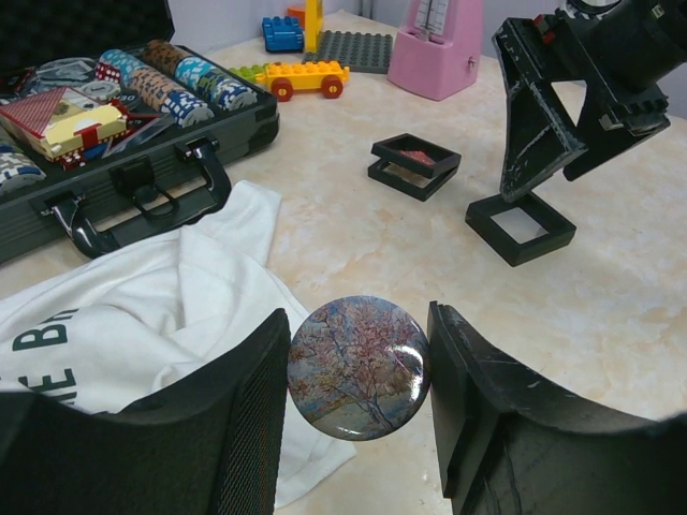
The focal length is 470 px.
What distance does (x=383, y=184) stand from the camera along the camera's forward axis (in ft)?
1.537

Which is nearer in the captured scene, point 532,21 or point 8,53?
point 532,21

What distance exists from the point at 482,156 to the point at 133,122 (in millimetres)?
356

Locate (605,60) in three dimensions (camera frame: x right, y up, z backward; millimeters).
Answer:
(171, 128, -291)

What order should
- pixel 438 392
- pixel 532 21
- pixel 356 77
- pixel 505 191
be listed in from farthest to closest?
1. pixel 356 77
2. pixel 505 191
3. pixel 532 21
4. pixel 438 392

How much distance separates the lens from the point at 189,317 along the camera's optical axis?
32.6 centimetres

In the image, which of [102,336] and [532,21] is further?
[532,21]

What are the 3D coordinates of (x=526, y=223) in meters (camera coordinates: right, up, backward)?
(0.172, 0.032, -0.426)

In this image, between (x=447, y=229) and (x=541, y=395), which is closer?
(x=541, y=395)

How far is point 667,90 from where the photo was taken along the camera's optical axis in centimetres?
64.2

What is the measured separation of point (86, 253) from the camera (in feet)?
1.201

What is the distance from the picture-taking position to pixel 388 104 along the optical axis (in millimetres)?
593

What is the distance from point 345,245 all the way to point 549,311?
0.571 feet

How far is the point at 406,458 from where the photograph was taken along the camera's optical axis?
0.891 feet

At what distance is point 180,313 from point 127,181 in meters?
0.139

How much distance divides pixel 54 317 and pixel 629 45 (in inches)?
15.81

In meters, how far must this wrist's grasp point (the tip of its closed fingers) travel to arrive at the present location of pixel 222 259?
0.225

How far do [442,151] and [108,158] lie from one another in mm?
312

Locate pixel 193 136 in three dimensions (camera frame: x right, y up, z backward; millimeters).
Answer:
(-136, 110, -427)

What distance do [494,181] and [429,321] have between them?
14.52 inches

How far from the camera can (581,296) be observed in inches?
14.31

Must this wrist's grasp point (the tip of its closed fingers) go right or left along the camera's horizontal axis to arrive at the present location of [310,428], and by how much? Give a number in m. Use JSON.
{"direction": "left", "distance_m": 0.026}

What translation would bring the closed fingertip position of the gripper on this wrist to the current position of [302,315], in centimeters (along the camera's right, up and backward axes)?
(-3.7, -2.3, -19.3)

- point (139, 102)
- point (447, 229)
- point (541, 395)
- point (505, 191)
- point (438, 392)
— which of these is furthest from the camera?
point (139, 102)

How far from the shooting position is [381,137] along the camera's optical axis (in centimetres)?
53.3

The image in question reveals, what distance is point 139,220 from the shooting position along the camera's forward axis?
0.389 meters

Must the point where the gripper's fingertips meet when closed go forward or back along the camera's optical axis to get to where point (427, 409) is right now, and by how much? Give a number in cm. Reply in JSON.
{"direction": "forward", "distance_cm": 14.5}
